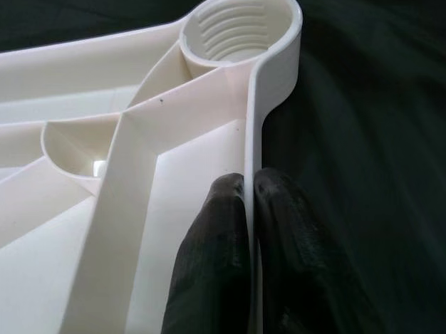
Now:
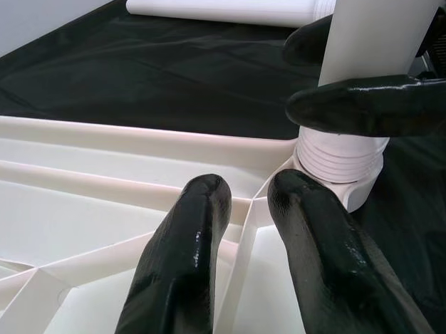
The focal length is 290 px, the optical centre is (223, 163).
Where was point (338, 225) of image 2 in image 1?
on the gripper
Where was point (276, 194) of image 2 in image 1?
on the gripper
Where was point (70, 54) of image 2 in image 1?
out of view
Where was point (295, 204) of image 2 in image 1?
on the gripper
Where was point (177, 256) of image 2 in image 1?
on the gripper
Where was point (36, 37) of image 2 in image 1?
out of view
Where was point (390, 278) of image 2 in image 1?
on the gripper
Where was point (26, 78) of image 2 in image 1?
out of view
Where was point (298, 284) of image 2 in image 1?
on the gripper
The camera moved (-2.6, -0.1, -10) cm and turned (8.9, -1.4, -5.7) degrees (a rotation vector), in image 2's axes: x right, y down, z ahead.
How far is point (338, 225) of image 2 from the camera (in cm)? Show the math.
Same point in image 1: it moves with the camera, so can't triangulate
Estimated depth ≈ 6.5 cm
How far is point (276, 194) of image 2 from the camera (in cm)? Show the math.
Same point in image 1: it moves with the camera, so can't triangulate
Estimated depth ≈ 9.1 cm
